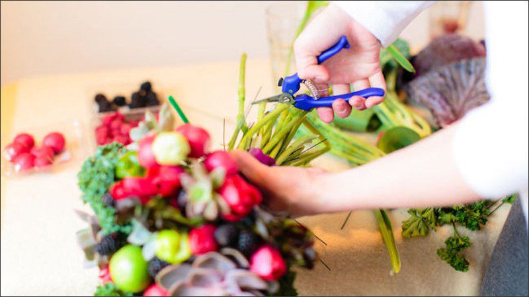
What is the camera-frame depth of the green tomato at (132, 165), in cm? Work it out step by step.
Edges: (115, 169), (145, 169)
Physical span across the view ~ 2.6 cm
Span in the image = 145 - 115 = 30 px
Focal length ~ 550 px
Distance = focal length * physical span / span in the image = 550 * 2.6 / 30 = 47.7 cm
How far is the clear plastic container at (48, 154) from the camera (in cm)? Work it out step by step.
Edges: (0, 152), (89, 138)
Physical span across the view ~ 18.2 cm
Span in the image = sqrt((89 - 0)**2 + (152 - 138)**2) = 90 px
Distance = focal length * physical span / span in the image = 550 * 18.2 / 90 = 111.2 cm
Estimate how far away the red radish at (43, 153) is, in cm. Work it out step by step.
Edges: (30, 151), (55, 154)
Physical span across the view ~ 4.6 cm
Span in the image = sqrt((55 - 30)**2 + (154 - 151)**2) = 25 px
Distance = focal length * physical span / span in the image = 550 * 4.6 / 25 = 101.2 cm
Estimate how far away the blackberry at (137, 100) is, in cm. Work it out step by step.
Edges: (137, 91), (137, 108)
Physical span across the view ~ 3.6 cm
Span in the image = 108 - 91 = 17 px
Distance = focal length * physical span / span in the image = 550 * 3.6 / 17 = 116.5 cm
